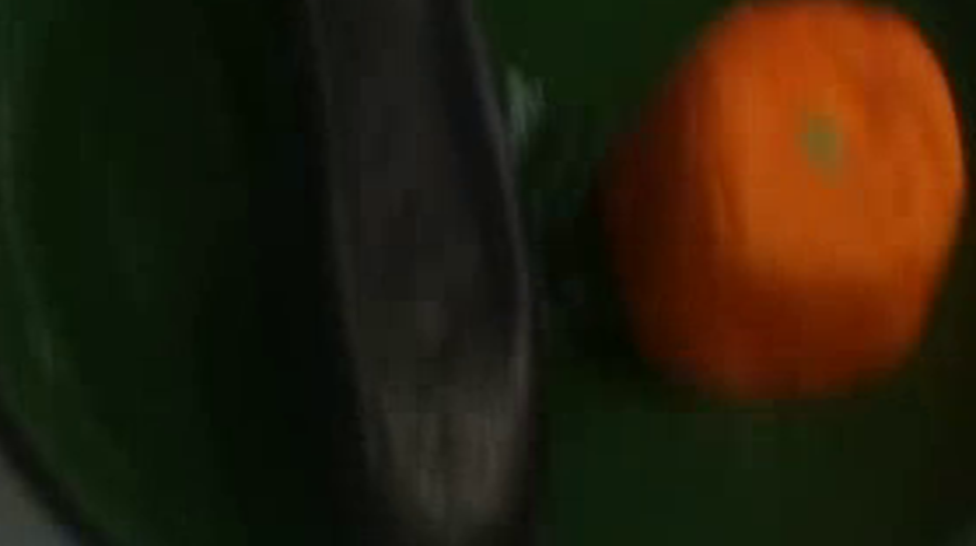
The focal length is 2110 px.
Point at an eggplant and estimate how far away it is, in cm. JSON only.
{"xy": [376, 113], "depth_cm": 36.8}
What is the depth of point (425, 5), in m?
0.38
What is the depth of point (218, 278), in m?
0.40
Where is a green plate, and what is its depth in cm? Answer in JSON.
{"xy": [124, 148], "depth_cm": 40.3}
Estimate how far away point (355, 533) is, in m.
0.35
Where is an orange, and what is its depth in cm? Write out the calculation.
Position in the image: (785, 190)
Opposite edges: (603, 197), (967, 197)
Size in pixels = 967 - 603 = 364 px
Actual size ≈ 6.4 cm
Depth = focal length × actual size / size in pixels = 2110 × 6.4 / 364 = 37.1 cm
